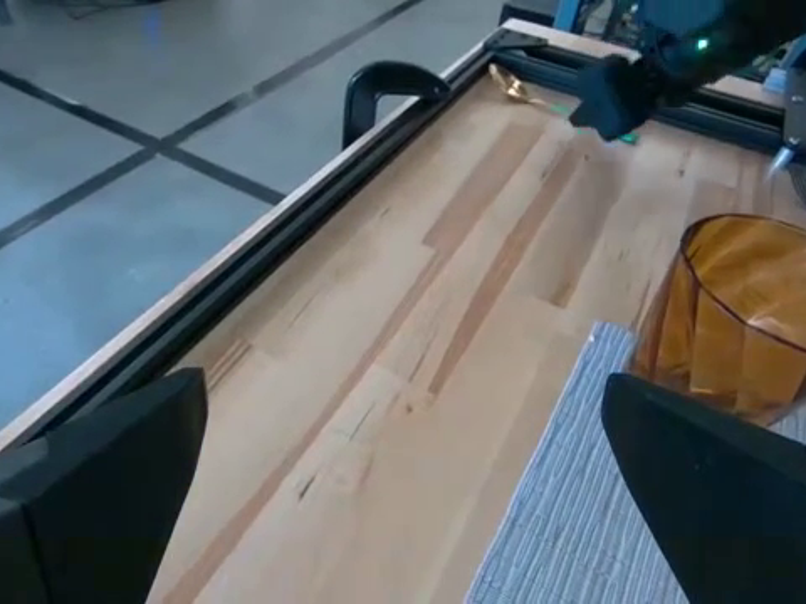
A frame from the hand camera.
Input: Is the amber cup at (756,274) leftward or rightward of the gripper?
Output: Right.
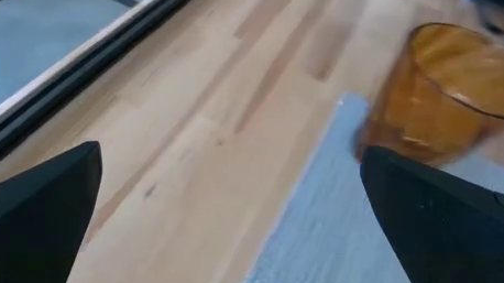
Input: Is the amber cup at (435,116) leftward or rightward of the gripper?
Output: Right.
